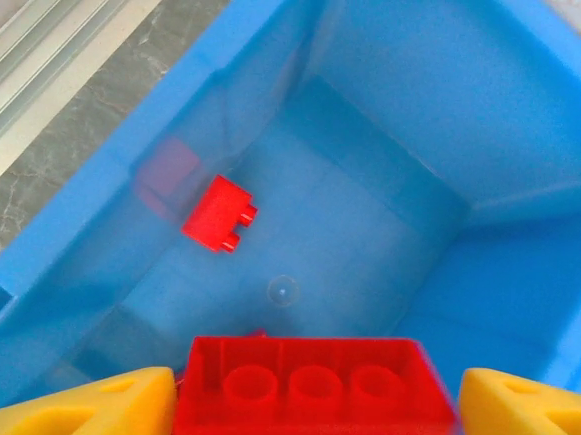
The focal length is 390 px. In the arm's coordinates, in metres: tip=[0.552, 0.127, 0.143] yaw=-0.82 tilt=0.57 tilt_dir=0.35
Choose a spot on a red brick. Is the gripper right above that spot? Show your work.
Red brick: at (313, 395)
Going straight down, the gripper lands at: (317, 386)
Gap right in the picture ~ -0.001 m
Gap up in the picture ~ -0.002 m
Picture right, in the arm's axes = (cos(yaw), sin(yaw)) = (cos(-0.82), sin(-0.82)) = (0.682, -0.731)
Picture up, in the arm's axes = (-sin(yaw), cos(yaw)) = (0.731, 0.682)
Move = gap right * picture right + gap up * picture up = -0.001 * (0.682, -0.731) + (-0.002) * (0.731, 0.682) = (-0.002, -0.001) m
Target = tip + move = (0.552, 0.127) + (-0.002, -0.001) = (0.550, 0.126) m
Length of the move = sqrt((-0.002)**2 + (-0.001)**2) = 0.002 m
Lined up (within 0.02 m)? 0.002 < 0.02, so yes
